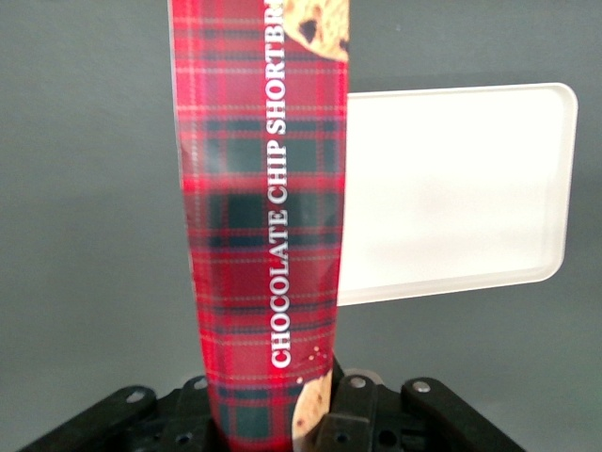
Estimate, in the real 3D scene, the distance from the box at (268, 198) to the point at (477, 219).
48.3 cm
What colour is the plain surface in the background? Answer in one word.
Grey
Depth to the box at (268, 198), please.
7.9 cm
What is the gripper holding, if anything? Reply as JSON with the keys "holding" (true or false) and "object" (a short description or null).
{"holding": true, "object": "red tartan package of chocolate chip shortbread"}
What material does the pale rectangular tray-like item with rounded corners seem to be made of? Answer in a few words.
Smooth white plastic
